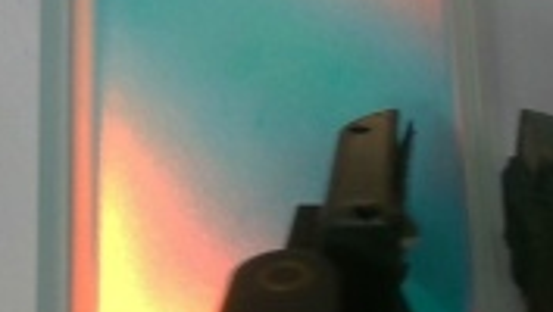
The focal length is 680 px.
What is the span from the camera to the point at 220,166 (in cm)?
12.6

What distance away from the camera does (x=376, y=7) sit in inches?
4.86

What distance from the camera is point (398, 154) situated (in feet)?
0.29

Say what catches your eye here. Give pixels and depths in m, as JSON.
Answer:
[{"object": "phone case", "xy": [260, 120], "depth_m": 0.125}]

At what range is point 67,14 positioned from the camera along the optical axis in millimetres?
133

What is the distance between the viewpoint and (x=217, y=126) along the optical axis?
0.414 ft

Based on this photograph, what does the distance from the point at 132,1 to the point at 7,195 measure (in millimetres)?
42

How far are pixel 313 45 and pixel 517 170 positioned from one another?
0.04 meters

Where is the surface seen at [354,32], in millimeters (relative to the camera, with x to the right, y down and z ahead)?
(15, -23, 124)

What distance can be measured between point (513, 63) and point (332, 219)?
0.06 metres

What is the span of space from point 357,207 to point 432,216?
4.6cm

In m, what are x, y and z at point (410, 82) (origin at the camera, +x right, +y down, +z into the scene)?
(0.025, -0.013, 0.121)

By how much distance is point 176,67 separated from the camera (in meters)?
0.13

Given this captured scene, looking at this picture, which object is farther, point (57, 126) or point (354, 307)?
point (57, 126)

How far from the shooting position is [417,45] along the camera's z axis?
121mm

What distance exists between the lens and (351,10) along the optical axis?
0.407 feet

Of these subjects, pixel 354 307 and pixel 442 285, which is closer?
pixel 354 307
